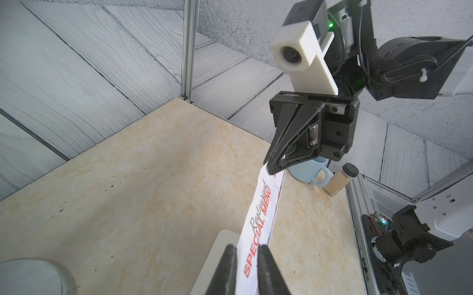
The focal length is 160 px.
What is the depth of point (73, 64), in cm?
30.8
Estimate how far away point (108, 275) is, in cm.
25.3
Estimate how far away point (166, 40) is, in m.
0.493
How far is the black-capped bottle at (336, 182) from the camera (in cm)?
46.7
